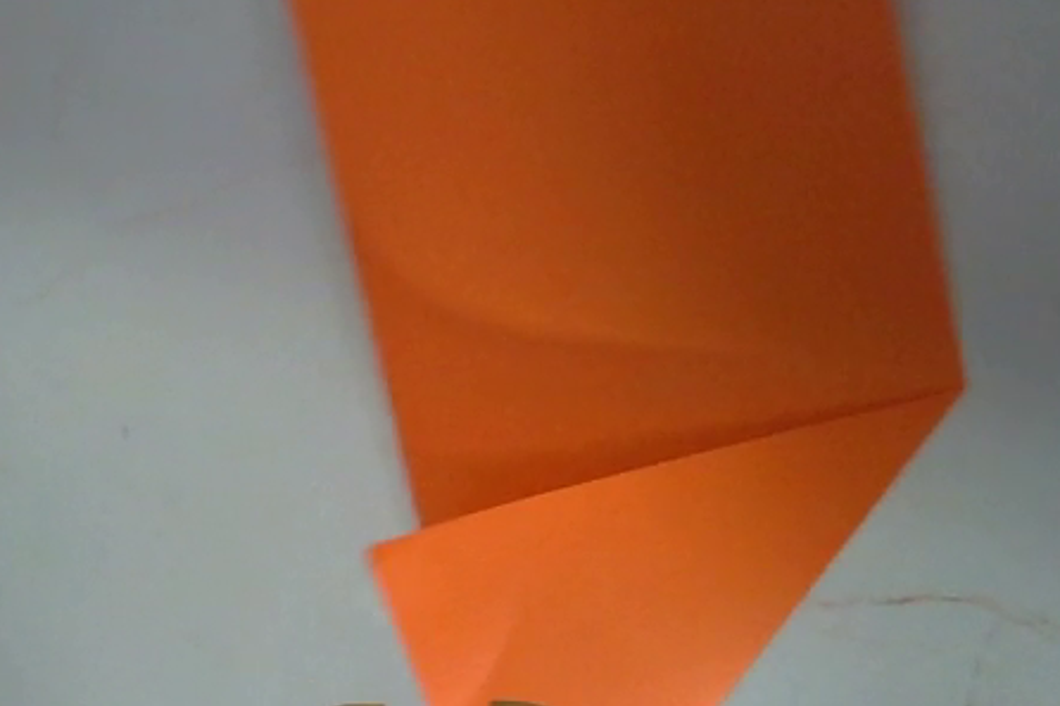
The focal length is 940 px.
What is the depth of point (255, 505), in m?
0.220
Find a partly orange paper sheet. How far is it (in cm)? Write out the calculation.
Location: (616, 117)
Endpoints: (380, 355), (939, 253)
Size in the image = √((939 − 380)² + (355 − 253)²) = 568 px
Physical size ≈ 10.3 cm
Depth = focal length × physical size / size in the image = 940 × 10.3 / 568 = 17.0 cm
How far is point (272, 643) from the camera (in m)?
0.223
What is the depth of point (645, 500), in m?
0.168
